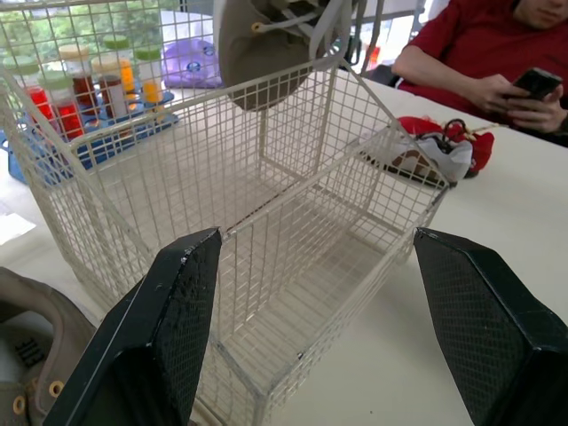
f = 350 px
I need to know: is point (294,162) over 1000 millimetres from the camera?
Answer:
No
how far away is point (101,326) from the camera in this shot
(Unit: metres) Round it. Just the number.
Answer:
0.06
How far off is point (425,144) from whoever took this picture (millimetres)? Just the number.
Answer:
466
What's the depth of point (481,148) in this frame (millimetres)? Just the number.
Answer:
482
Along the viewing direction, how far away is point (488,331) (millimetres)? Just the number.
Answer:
65
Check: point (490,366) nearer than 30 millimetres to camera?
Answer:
No
